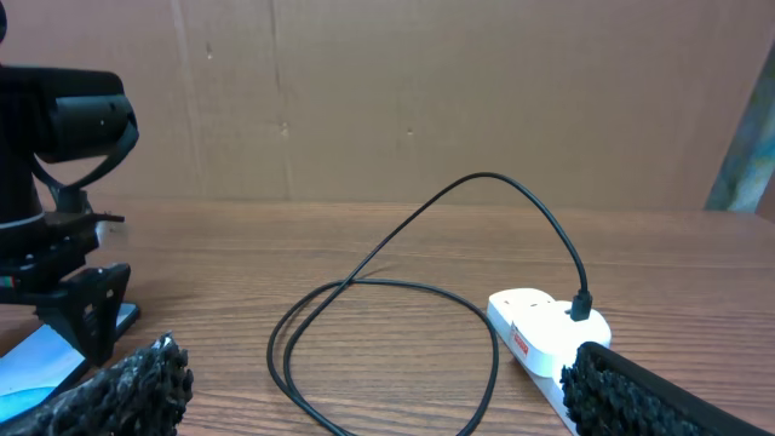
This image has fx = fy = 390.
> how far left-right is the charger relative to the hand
14.4cm right
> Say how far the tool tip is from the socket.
23.2cm
